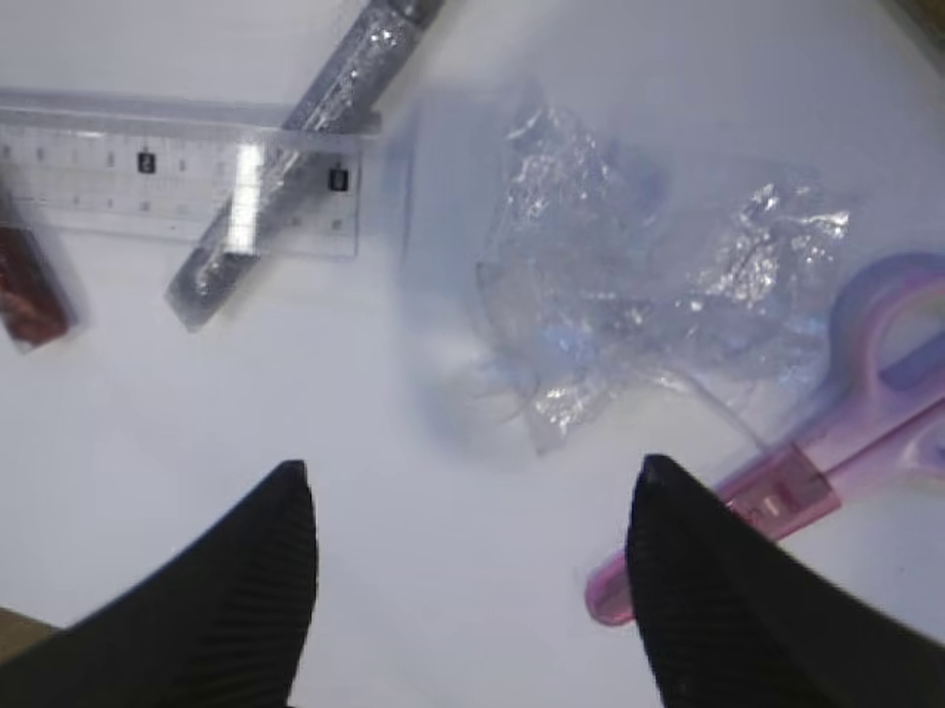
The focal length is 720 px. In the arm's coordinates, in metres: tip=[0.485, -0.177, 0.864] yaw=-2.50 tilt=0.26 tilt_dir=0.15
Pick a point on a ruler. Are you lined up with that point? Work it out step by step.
Ruler: at (123, 176)
Spot straight below the gripper: (527, 344)
Offset right in the picture ≈ -0.102 m
Offset up in the picture ≈ 0.042 m
Picture right, in the arm's axes = (cos(yaw), sin(yaw)) = (cos(-2.50), sin(-2.50)) = (-0.801, -0.598)
Picture up, in the arm's axes = (-sin(yaw), cos(yaw)) = (0.598, -0.801)
Move = offset right × picture right + offset up × picture up = -0.102 × (-0.801, -0.598) + 0.042 × (0.598, -0.801) = (0.107, 0.027) m
Target = tip + move = (0.485, -0.177) + (0.107, 0.027) = (0.592, -0.150) m
Distance to move = √(0.107² + 0.027²) = 0.110 m
Lined up (within 0.02 m)? 0.110 ≥ 0.02, so no
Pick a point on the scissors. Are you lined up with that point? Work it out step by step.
Scissors: at (877, 431)
Spot straight below the gripper: (527, 344)
Offset right in the picture ≈ 0.083 m
Offset up in the picture ≈ -0.012 m
Picture right, in the arm's axes = (cos(yaw), sin(yaw)) = (cos(-2.50), sin(-2.50)) = (-0.801, -0.598)
Picture up, in the arm's axes = (-sin(yaw), cos(yaw)) = (0.598, -0.801)
Move = offset right × picture right + offset up × picture up = 0.083 × (-0.801, -0.598) + (-0.012) × (0.598, -0.801) = (-0.074, -0.040) m
Target = tip + move = (0.485, -0.177) + (-0.074, -0.040) = (0.411, -0.217) m
Distance to move = √((-0.074)² + (-0.040)²) = 0.084 m
Lined up (within 0.02 m)? 0.084 ≥ 0.02, so no
